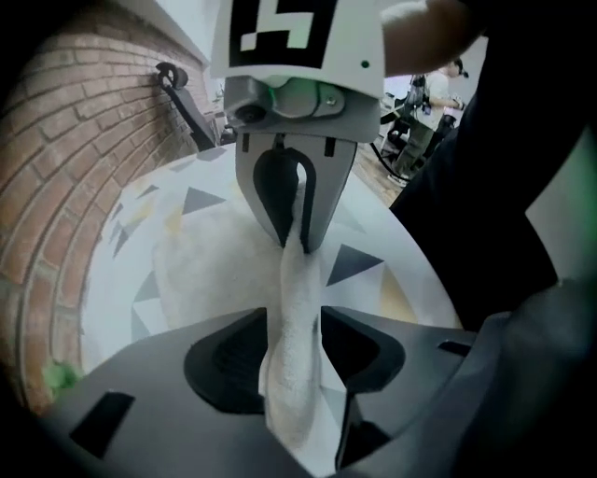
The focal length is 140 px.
the point at (x=330, y=172)/the point at (x=367, y=307) closer to camera: point at (x=330, y=172)
the point at (x=377, y=299) vs the point at (x=178, y=247) closest: point at (x=377, y=299)
the point at (x=187, y=129) z-depth (mm): 749
the point at (x=261, y=252) distance from lens (mm): 164
the point at (x=177, y=267) depth (from camera) (mm): 149
